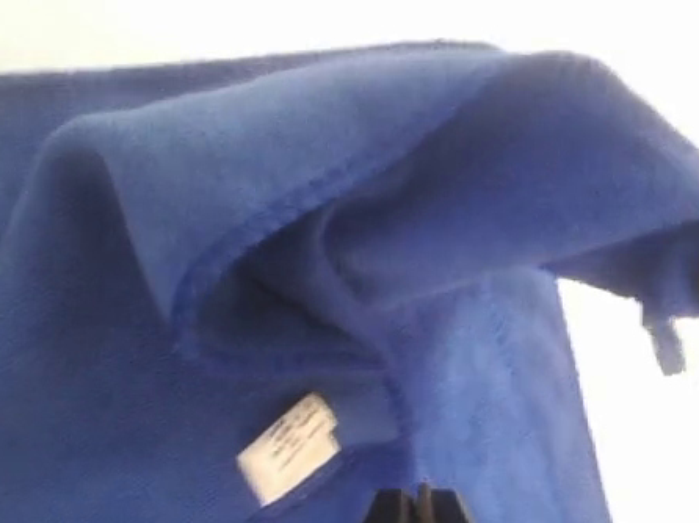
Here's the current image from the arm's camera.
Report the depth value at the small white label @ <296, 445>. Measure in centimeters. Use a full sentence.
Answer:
From the viewpoint of this photo, the small white label @ <296, 445> is 21.5cm away.
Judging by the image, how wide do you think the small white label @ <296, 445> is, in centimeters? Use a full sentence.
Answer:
The small white label @ <296, 445> is approximately 1.8cm in width.
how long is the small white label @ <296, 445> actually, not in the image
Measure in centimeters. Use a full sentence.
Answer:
Measured end to end, the small white label @ <296, 445> is approximately 2.9cm.
